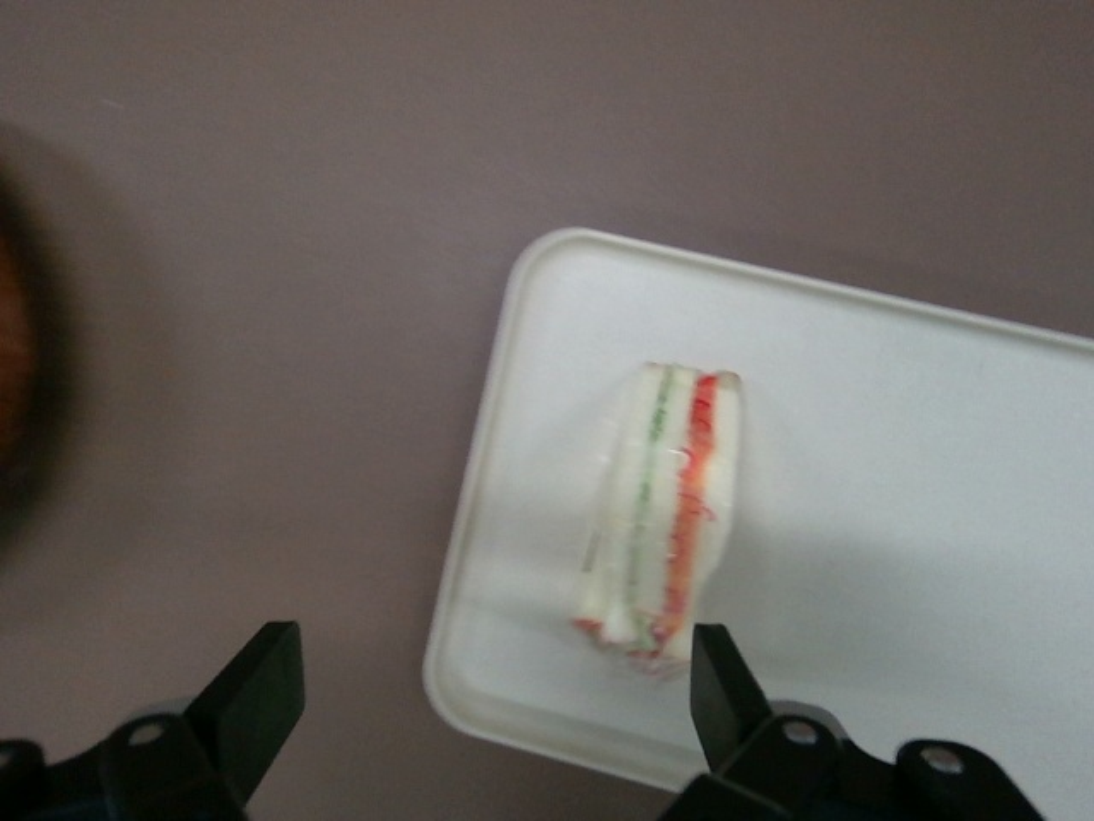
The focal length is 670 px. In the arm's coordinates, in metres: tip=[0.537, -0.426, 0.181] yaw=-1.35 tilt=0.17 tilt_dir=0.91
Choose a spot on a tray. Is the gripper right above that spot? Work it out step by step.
Tray: pixel (901, 585)
Spot straight below the gripper: (563, 508)
Error right in the image: about 0.167 m
Error up in the image: about -0.038 m
Image right, in the arm's axes = (cos(yaw), sin(yaw)) = (cos(-1.35), sin(-1.35)) = (0.219, -0.976)
Image up, in the arm's axes = (-sin(yaw), cos(yaw)) = (0.976, 0.219)
Move = error right * image right + error up * image up = 0.167 * (0.219, -0.976) + (-0.038) * (0.976, 0.219) = (-0.001, -0.171) m
New position = tip + move = (0.537, -0.426) + (-0.001, -0.171) = (0.536, -0.597) m
Distance to move = sqrt((-0.001)^2 + (-0.171)^2) = 0.171 m
Lined up (within 0.02 m)? 0.171 >= 0.02, so no
